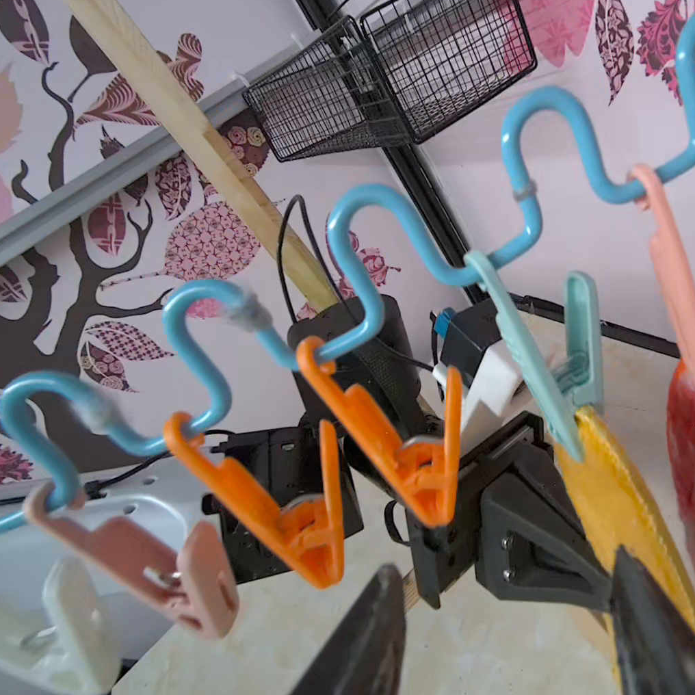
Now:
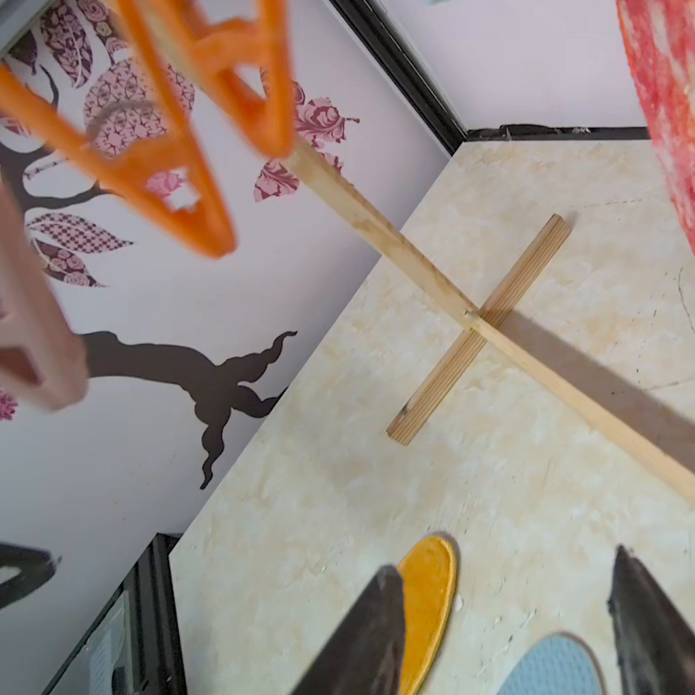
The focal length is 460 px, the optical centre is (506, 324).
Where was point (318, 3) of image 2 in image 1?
[388, 176]
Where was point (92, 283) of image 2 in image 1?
[125, 388]
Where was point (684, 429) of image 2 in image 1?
hidden
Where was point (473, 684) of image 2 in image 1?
out of view
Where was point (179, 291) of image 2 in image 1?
[202, 404]
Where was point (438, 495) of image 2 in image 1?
[429, 685]
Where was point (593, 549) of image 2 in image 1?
out of view
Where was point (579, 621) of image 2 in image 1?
out of view
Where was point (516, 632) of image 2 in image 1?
out of view
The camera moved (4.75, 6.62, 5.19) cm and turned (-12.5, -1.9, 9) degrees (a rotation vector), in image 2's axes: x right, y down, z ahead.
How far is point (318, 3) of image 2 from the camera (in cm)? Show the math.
In image 1: (388, 176)
Lens distortion: small, but non-square pixels can throw off triangulation
Estimated depth ≈ 63.7 cm
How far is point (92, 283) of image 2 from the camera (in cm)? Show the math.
In image 1: (125, 388)
Lens distortion: small
With the camera's turn undone = (125, 388) rotated by (12.5, 1.9, -9) degrees = (163, 342)
Disparity in x = 163 - 92 = 71 px
Pixels from centre = 163 - 506 = -343 px
Depth = (focal length × move right - pixels from centre × move ahead) / disparity = (460 × 4.75 - (-343) × 5.19) / 71 = (2185 - (-1780.17)) / 71 = 3965.17 / 71 = 55.8 cm
